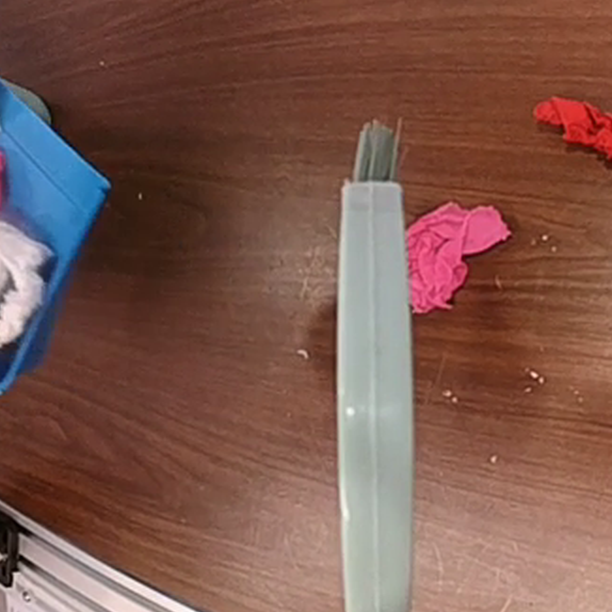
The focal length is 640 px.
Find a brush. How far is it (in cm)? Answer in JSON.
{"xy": [373, 403], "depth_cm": 8.1}
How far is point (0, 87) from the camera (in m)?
0.220
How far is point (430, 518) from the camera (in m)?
0.345
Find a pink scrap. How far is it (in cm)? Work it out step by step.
Location: (445, 249)
Edge pixels: (413, 225), (467, 271)
Apparent span = √((467 - 413)² + (271 - 225)²) = 71 px
Actual span ≈ 4.0 cm
Depth = focal length · actual span / apparent span = 640 · 4.0 / 71 = 36.1 cm
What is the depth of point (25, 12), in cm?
58.2
